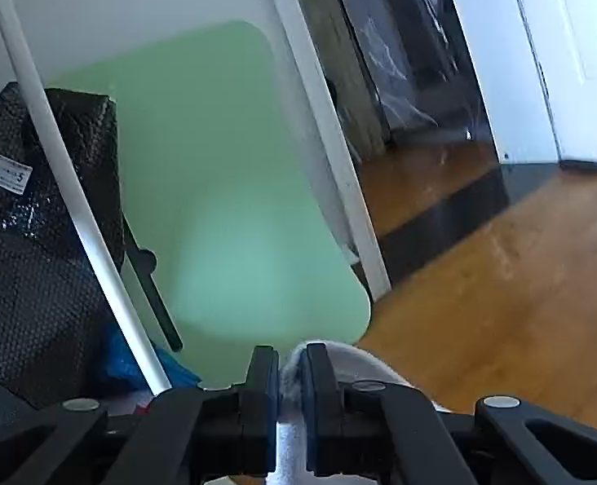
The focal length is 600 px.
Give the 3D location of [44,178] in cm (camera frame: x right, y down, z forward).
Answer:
(-31.5, -7.8, 70.4)

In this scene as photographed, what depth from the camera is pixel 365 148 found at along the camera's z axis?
2366 millimetres

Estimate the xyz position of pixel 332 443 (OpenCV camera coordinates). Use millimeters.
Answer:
(5, 31, 91)

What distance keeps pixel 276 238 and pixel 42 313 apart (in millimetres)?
377

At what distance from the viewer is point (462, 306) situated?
39.62 inches

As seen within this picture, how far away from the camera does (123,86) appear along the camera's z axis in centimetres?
80.0

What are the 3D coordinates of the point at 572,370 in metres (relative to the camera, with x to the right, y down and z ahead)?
(0.360, 0.169, 0.729)

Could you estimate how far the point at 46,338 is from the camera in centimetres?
68.4

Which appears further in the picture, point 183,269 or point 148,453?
point 183,269

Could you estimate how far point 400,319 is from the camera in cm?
104.5

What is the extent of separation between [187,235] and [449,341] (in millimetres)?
429

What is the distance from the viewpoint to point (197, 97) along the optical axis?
861 mm

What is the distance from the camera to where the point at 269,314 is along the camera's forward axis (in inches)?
36.08

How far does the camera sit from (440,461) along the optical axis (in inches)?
2.87

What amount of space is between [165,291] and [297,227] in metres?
0.232

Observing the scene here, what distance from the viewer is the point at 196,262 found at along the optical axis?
0.858 meters

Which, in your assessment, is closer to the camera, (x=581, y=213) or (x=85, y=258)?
(x=85, y=258)

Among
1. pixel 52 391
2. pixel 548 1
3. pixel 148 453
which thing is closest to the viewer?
pixel 148 453

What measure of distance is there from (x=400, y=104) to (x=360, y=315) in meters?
1.460

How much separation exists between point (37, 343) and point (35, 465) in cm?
67.5

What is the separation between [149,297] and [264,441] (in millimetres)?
759

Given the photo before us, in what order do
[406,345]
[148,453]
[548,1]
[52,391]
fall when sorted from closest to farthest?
1. [148,453]
2. [52,391]
3. [406,345]
4. [548,1]

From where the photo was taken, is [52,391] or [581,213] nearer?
[52,391]
